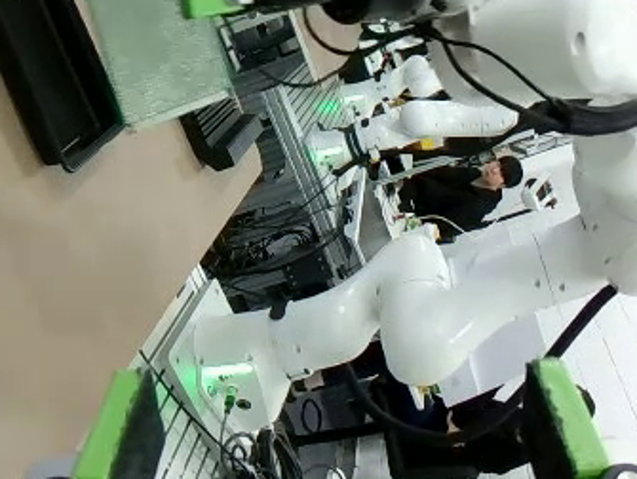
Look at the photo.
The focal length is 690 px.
Based on this photo, what's the distance between the spot at pixel (326,409) and the BCB near (154,25)? Answer: ~125.7 in.
Based on this photo, what's the distance between the spot at pixel (59,225) and the spot at pixel (116,173)? Answer: ~5.3 in.
Based on this photo, what's the distance between the spot at pixel (200,179) and the spot at pixel (356,424)? Answer: ~103.4 in.
Based on this photo, what's the distance between the spot at pixel (299,466) and the spot at pixel (168,470)? Answer: ~17.7 in.
What distance separates the spot at pixel (299,466) from the camera? Answer: ~50.6 in.
